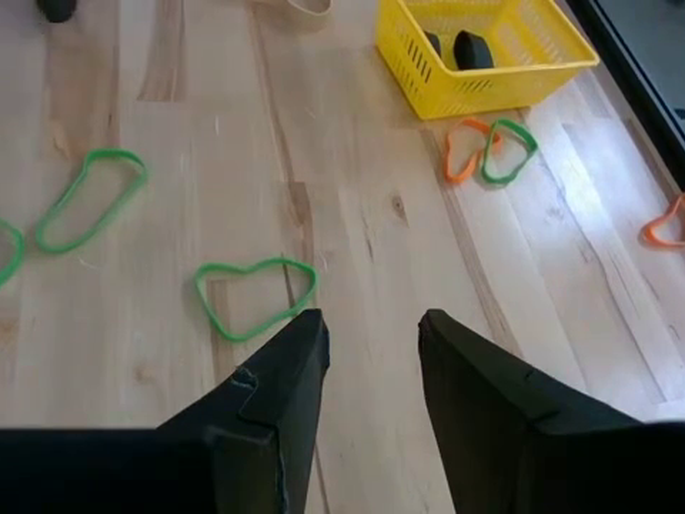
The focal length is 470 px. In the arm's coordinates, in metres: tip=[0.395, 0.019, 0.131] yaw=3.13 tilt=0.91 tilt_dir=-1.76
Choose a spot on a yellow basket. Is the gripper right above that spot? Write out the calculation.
Yellow basket: pixel (453, 89)
Spot straight below the gripper: (293, 430)
Error right in the picture ≈ 0.093 m
Error up in the picture ≈ 0.220 m
Picture right, in the arm's axes = (cos(yaw), sin(yaw)) = (cos(3.13), sin(3.13)) = (-1.000, 0.012)
Picture up, in the arm's axes = (-sin(yaw), cos(yaw)) = (-0.012, -1.000)
Move = error right * picture right + error up * picture up = 0.093 * (-1.000, 0.012) + 0.220 * (-0.012, -1.000) = (-0.096, -0.219) m
Goal = tip + move = (0.395, 0.019) + (-0.096, -0.219) = (0.299, -0.200) m
Distance to move = sqrt((-0.096)^2 + (-0.219)^2) = 0.239 m
Lined up (within 0.02 m)? 0.239 >= 0.02, so no
